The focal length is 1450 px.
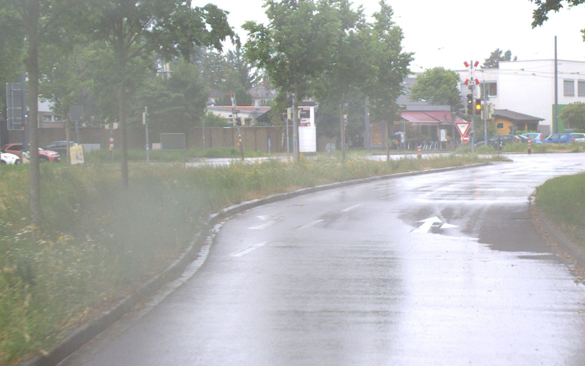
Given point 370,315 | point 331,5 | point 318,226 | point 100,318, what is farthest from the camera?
point 331,5

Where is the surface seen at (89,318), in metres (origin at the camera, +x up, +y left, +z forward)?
(-0.94, 1.41, 10.13)

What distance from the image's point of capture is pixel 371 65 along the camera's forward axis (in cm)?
4984

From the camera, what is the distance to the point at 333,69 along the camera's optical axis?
4370 centimetres

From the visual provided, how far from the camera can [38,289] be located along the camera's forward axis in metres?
10.3

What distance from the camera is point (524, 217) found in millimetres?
27979

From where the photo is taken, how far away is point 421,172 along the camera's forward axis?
2155 inches

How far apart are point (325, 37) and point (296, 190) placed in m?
9.23

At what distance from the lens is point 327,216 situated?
27.1m

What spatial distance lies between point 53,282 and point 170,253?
5664 mm

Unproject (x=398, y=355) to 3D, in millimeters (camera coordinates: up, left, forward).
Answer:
(-1205, -742, 10191)

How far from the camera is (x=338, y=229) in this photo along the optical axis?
23.6m

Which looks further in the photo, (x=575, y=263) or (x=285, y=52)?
(x=285, y=52)

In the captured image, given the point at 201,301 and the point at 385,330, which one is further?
the point at 201,301

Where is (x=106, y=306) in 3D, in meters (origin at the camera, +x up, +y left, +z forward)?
(-0.92, 1.39, 10.86)

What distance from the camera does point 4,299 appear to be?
9.77 m

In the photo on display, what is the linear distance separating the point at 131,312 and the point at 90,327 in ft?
5.99

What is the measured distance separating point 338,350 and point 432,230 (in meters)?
13.9

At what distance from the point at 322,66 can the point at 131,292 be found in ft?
101

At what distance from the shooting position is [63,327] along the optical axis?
9.67 metres

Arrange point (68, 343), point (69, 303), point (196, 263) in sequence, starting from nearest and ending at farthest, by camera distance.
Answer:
point (68, 343)
point (69, 303)
point (196, 263)

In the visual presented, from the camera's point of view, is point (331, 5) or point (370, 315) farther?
point (331, 5)

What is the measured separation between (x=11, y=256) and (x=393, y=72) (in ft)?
153
